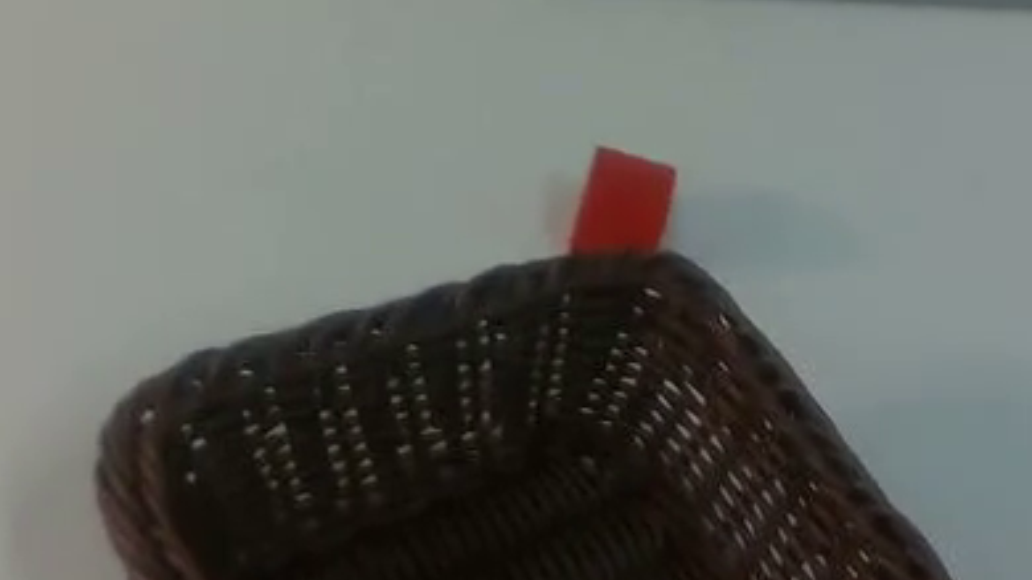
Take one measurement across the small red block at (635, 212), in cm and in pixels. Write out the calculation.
True size ≈ 2.9 cm
Endpoints: (584, 198), (665, 221)
Apparent size = √((665 - 584)² + (221 - 198)²) = 84 px
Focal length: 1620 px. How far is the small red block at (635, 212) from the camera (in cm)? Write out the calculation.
Depth = focal length × true size / apparent size = 1620 × 2.9 / 84 = 55.9 cm
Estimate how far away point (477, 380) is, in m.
0.47
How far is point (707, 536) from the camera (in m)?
0.48
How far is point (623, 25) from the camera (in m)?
0.65
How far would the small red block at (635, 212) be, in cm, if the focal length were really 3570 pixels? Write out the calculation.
Depth = focal length × true size / apparent size = 3570 × 2.9 / 84 = 123.2 cm
